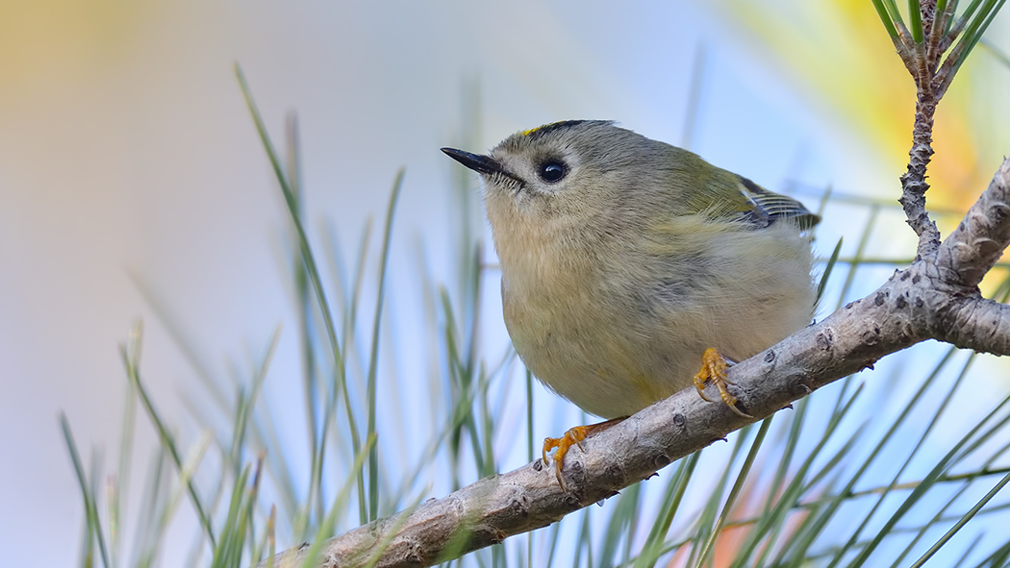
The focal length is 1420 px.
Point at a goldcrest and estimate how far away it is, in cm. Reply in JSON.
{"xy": [637, 262], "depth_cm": 22.6}
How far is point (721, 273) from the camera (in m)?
0.224
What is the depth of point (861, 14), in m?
0.231
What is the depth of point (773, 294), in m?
0.227
